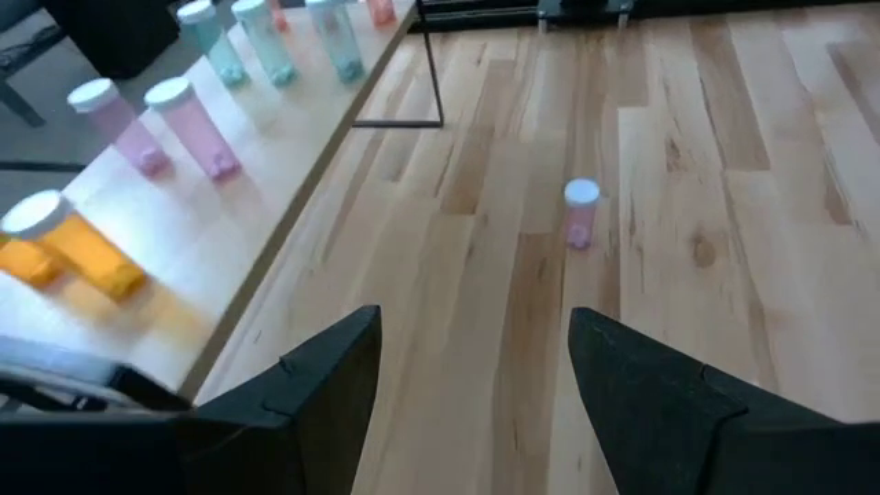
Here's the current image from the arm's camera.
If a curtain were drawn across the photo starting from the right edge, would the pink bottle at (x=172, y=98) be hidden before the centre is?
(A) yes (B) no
B
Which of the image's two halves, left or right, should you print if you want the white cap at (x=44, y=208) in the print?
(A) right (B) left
B
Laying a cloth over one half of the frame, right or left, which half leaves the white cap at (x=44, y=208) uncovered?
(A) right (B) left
A
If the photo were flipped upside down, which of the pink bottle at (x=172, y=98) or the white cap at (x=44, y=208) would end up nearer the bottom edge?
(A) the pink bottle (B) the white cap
A
